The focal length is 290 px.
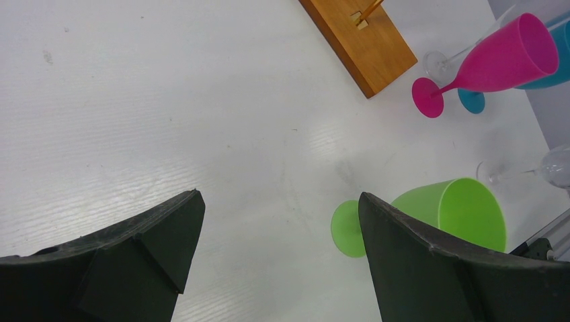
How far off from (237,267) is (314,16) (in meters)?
0.362

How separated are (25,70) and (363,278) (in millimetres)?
437

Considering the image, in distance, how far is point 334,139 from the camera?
406mm

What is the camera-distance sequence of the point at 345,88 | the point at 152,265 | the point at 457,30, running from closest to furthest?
the point at 152,265 → the point at 345,88 → the point at 457,30

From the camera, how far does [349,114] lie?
0.427m

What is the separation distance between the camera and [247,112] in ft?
1.184

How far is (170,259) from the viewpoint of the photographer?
11.0 centimetres

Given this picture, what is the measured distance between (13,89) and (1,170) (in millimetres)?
77

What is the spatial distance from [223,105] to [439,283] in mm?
321

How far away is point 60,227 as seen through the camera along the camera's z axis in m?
0.263

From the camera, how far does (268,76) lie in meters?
0.384

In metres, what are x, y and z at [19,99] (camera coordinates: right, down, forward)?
(-0.252, -0.061, 0.270)

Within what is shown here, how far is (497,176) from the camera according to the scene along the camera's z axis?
54.2cm

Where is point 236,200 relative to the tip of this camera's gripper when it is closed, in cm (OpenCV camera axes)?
(-5.5, 2.5, 18.4)

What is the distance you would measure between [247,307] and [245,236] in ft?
0.248

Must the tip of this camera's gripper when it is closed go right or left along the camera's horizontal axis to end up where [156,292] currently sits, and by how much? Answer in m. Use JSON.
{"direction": "left", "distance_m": 0.041}

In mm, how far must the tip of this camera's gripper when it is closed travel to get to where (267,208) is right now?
201

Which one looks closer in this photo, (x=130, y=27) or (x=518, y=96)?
(x=130, y=27)

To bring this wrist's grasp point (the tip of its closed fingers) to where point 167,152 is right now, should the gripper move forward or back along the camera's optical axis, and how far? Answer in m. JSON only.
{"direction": "forward", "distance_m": 0.164}

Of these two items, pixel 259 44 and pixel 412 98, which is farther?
pixel 412 98

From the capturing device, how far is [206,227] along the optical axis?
314mm

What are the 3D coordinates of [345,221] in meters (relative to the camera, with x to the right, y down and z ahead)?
(0.074, 0.075, 0.386)

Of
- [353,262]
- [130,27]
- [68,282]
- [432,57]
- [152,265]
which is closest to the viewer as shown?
[68,282]

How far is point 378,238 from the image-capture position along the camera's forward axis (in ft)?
0.376

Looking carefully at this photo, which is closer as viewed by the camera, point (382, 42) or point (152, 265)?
point (152, 265)

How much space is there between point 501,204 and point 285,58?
0.473 metres

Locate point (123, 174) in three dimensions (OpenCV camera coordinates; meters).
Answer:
(-0.167, 0.010, 0.291)
